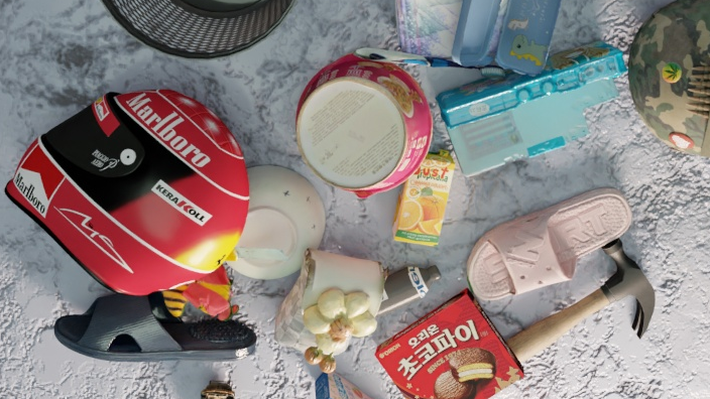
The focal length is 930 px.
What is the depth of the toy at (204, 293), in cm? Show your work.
Endpoints: (166, 311), (231, 283)
Real span: about 9.2 cm
Span in pixels = sqrt((231 - 166)^2 + (311 - 283)^2) = 71 px
Depth = focal length * real span / span in pixels = 930 * 9.2 / 71 = 120.5 cm
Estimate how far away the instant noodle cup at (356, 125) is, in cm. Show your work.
Endpoints: (361, 56), (361, 198)
Real span: about 17.5 cm
Span in pixels = 198 - 56 = 142 px
Depth = focal length * real span / span in pixels = 930 * 17.5 / 142 = 114.6 cm
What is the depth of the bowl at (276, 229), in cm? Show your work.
Endpoints: (286, 167), (261, 280)
Real span: about 14.9 cm
Span in pixels = sqrt((286 - 261)^2 + (280 - 167)^2) = 116 px
Depth = focal length * real span / span in pixels = 930 * 14.9 / 116 = 119.5 cm
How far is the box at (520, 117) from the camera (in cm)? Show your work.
Endpoints: (447, 133), (626, 71)
Real span: about 23.7 cm
Span in pixels = sqrt((626 - 447)^2 + (133 - 71)^2) = 189 px
Depth = focal length * real span / span in pixels = 930 * 23.7 / 189 = 116.6 cm
